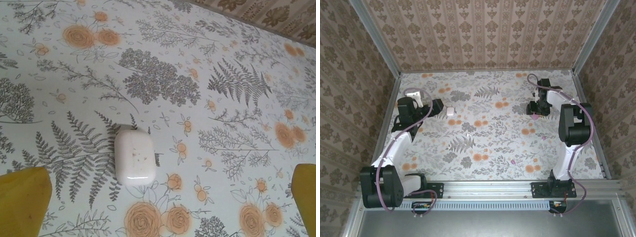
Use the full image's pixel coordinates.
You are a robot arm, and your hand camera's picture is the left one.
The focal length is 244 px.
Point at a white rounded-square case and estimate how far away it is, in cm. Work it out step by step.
Pixel: (133, 156)
Edge pixels: (132, 129), (137, 185)
Size in the image = √((137 − 132)² + (185 − 129)²) = 56 px
Physical size ≈ 5.8 cm
Depth = focal length × physical size ÷ size in the image = 244 × 5.8 ÷ 56 = 25.3 cm
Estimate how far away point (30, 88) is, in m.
0.26
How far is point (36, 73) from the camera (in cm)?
27.3
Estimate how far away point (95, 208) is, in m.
0.23
